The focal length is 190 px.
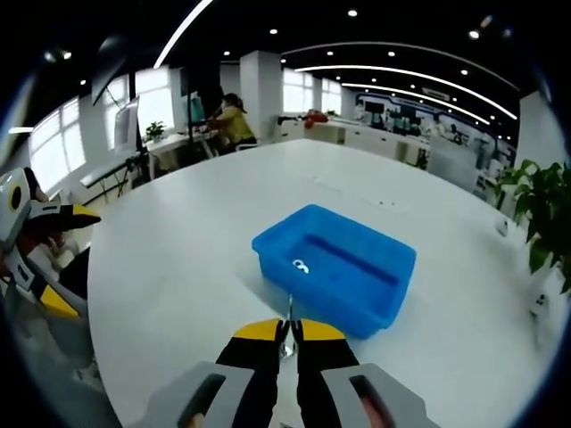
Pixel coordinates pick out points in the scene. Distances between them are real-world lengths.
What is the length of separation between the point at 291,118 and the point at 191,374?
3.75m

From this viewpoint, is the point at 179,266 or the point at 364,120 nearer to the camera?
the point at 179,266

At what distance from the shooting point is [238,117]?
1.79 m

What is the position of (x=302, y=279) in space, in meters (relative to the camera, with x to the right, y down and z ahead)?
(0.013, 0.050, 0.175)

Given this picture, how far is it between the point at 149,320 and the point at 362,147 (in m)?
2.79

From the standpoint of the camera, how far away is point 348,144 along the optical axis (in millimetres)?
2467

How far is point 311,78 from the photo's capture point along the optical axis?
4621 mm

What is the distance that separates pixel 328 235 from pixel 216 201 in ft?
0.88

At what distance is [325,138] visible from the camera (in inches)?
129.24

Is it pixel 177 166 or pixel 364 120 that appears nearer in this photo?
pixel 177 166

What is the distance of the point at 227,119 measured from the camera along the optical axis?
172.3cm

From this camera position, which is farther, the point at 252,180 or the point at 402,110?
the point at 402,110

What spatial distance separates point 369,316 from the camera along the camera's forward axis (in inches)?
5.32

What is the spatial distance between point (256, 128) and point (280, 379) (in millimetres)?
4306

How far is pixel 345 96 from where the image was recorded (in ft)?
16.28

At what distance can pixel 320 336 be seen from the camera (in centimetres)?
8.0

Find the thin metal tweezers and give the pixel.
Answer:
(288, 314)

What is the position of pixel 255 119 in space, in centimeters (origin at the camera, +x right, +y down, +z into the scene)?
(-70.3, -233.9, 359.6)
